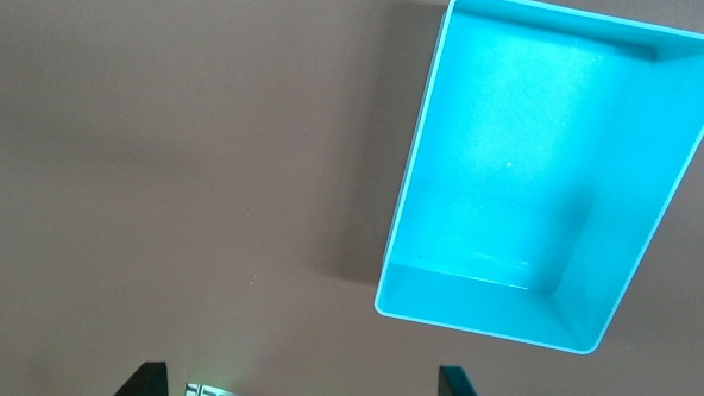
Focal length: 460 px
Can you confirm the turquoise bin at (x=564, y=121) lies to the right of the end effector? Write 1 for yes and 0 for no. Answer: 1
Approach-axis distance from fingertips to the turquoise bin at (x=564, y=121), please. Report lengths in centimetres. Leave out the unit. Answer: 34.7
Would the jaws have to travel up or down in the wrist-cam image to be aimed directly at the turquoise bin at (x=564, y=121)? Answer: up
